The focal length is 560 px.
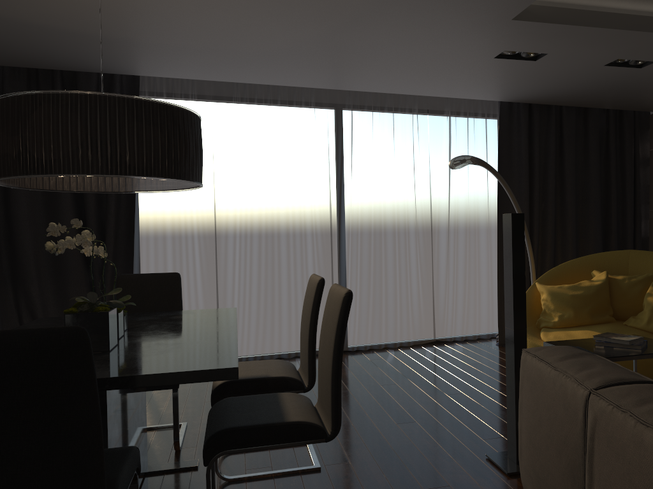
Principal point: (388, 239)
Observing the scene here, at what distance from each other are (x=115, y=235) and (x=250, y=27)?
227 cm

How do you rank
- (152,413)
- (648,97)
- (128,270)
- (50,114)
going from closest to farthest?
(50,114) < (152,413) < (128,270) < (648,97)

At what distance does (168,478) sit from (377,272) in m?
3.24

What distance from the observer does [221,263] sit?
5.19 m

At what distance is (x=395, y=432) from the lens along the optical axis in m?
3.32

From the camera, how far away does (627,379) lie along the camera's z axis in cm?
188

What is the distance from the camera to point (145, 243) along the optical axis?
16.2 ft

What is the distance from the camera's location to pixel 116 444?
2.16m

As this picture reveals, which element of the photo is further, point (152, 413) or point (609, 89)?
point (609, 89)

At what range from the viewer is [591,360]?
7.06 feet

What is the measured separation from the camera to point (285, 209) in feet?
17.5

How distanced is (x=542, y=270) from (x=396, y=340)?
5.78 ft

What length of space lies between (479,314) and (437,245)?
36.5 inches

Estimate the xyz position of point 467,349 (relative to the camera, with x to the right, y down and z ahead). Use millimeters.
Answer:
(802, 1116, 5668)

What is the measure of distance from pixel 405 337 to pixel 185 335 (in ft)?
11.9

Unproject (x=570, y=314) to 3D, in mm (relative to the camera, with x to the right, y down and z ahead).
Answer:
(1399, 579, 4308)

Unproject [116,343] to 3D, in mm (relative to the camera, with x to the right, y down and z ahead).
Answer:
(-1071, 413, 2210)

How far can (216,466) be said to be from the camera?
2.68 meters

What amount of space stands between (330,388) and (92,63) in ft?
11.2

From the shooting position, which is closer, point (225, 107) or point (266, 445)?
point (266, 445)

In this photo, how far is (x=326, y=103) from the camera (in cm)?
555

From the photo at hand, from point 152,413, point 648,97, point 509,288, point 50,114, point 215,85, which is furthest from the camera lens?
point 648,97

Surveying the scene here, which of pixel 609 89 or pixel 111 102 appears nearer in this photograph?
pixel 111 102
